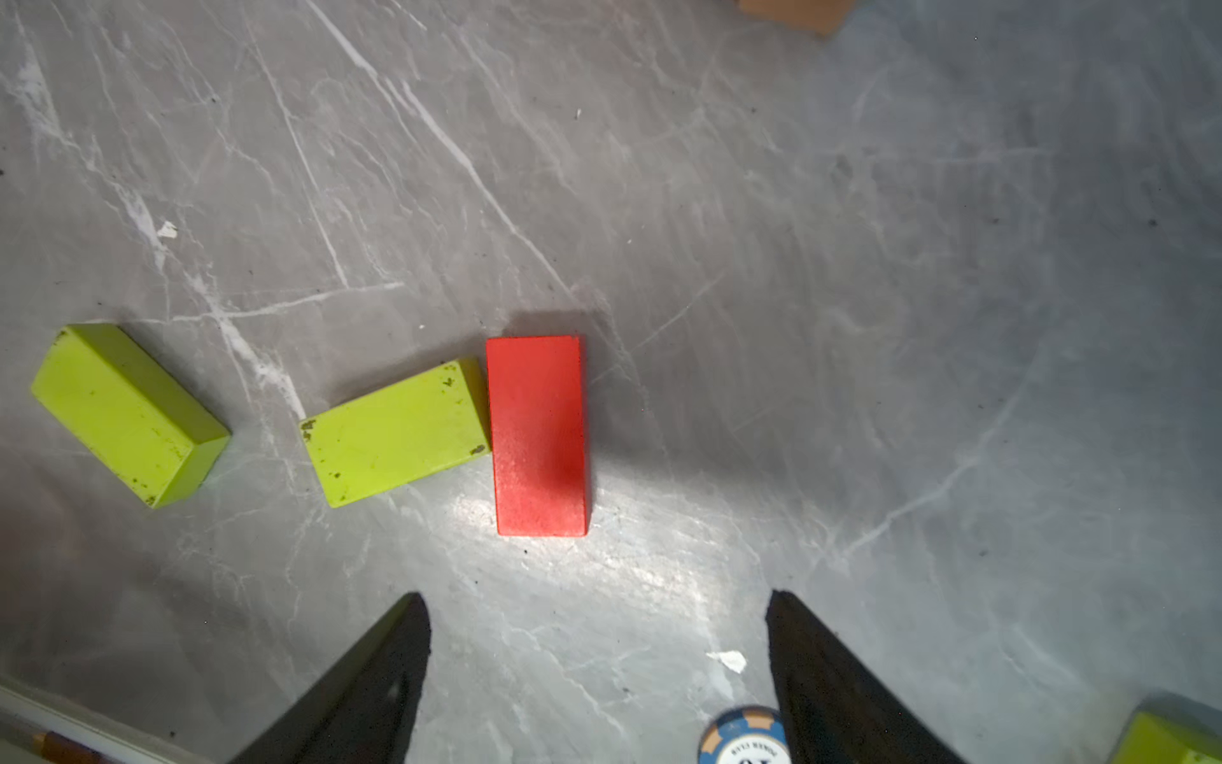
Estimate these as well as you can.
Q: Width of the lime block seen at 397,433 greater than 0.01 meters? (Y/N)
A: Y.
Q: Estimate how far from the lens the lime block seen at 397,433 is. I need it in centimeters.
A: 14.0 centimeters.
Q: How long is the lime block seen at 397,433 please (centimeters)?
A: 6.2 centimeters.
